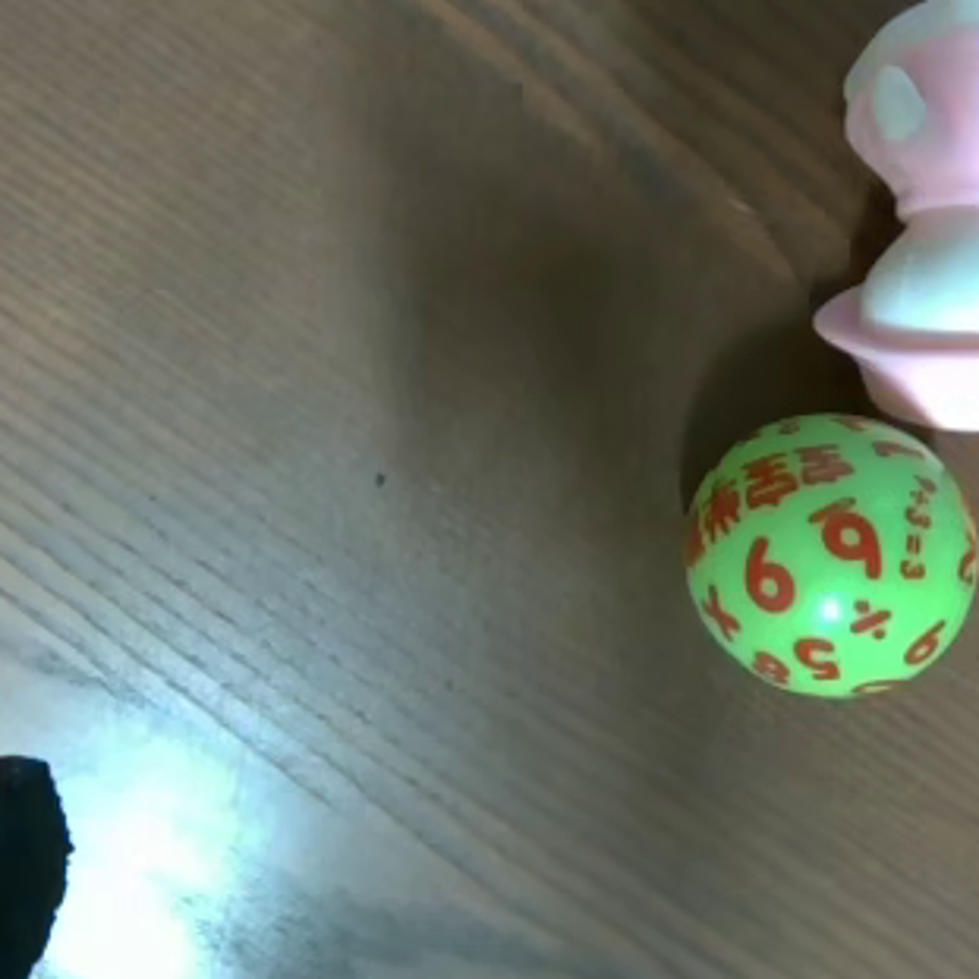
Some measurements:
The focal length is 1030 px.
For the pink-and-white duck-like toy versus the green ball in the camera frame, the vertical direction is up.
To be in the horizontal centre of the wrist-camera image, the green ball would need to be nudged to the left.
To be in the horizontal centre of the wrist-camera image, the pink-and-white duck-like toy would need to be nudged to the left.
